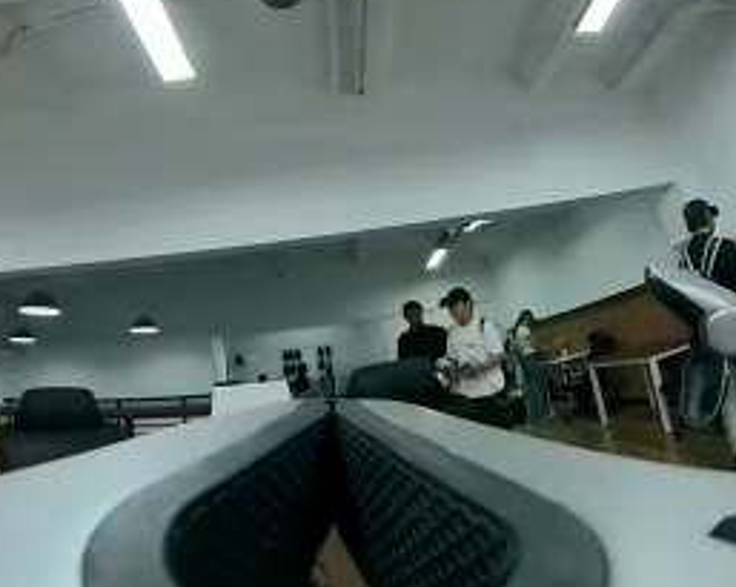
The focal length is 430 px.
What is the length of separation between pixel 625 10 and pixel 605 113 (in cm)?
103.8

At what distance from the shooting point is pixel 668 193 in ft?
12.512

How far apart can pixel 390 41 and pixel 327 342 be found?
393.5 cm

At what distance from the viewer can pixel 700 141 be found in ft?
11.263

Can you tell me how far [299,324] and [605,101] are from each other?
176.16 inches

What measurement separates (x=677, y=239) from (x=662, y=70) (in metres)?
1.739

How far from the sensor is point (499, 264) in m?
6.133

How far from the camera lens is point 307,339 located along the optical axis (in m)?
5.828

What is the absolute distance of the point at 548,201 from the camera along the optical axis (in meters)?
3.570

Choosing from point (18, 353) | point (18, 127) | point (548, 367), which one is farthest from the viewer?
point (548, 367)

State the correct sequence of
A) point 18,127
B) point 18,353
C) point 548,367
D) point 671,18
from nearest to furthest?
point 671,18, point 18,127, point 18,353, point 548,367

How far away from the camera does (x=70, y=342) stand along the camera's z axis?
532.8 cm

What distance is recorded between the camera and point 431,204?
3524 mm

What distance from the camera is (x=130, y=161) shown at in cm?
342.3

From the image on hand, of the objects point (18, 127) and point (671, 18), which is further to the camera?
point (18, 127)

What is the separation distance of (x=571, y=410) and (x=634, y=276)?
2383 millimetres

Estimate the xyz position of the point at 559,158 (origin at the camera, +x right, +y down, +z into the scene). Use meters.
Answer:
(1.773, -1.163, 3.634)

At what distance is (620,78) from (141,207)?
4.745m

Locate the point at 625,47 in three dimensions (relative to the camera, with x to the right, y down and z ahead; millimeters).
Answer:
(2601, -2274, 3433)

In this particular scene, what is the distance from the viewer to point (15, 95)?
3130 millimetres

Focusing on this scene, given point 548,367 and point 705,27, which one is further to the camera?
point 548,367

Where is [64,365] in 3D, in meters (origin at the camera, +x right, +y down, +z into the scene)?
(-4.119, 1.171, 5.294)
